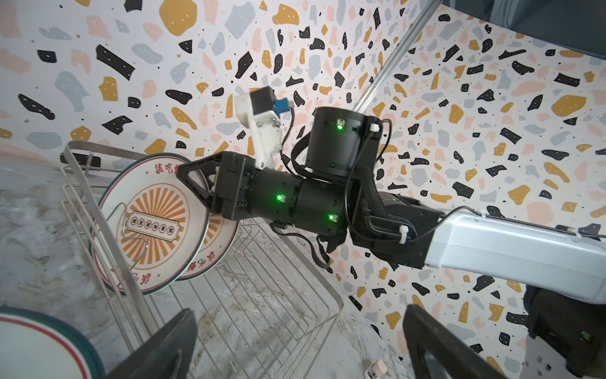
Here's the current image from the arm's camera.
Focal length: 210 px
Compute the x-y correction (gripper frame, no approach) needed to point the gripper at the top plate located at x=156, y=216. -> left by 7.6 inches, down by 2.4 inches
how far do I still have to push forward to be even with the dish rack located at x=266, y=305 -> around 9.5 inches
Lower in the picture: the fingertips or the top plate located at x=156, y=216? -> the fingertips
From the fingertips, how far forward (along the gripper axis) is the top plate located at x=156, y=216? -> around 7.5 inches
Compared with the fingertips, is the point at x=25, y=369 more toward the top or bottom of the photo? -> bottom
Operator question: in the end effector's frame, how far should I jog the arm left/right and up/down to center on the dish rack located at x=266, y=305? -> left by 2.6 inches, down by 11.5 inches
